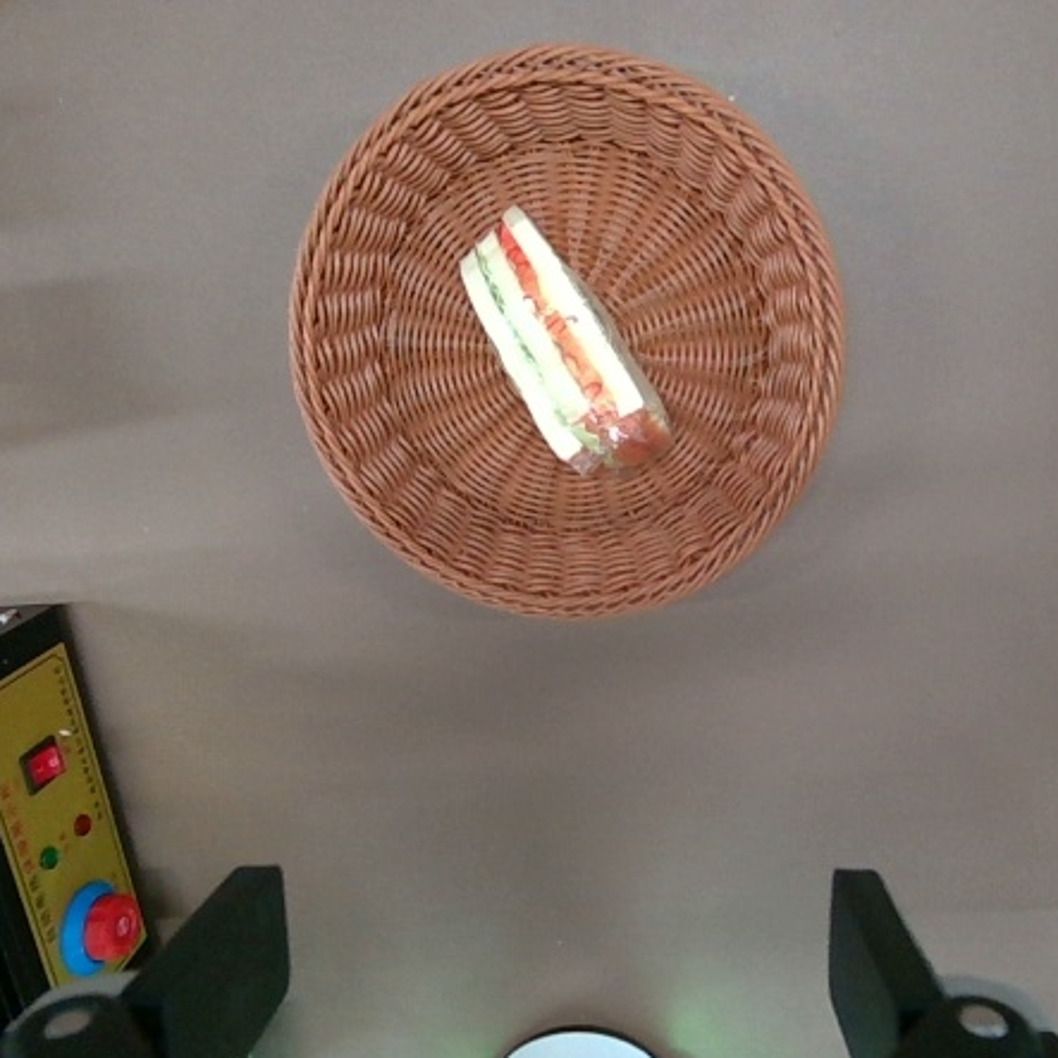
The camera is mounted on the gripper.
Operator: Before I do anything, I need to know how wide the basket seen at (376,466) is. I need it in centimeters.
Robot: 28.8 cm
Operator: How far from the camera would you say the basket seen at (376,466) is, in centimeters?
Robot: 52.7 cm
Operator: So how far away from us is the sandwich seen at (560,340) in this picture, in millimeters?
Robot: 444 mm
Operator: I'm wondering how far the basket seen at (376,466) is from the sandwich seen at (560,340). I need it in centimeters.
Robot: 14.8 cm
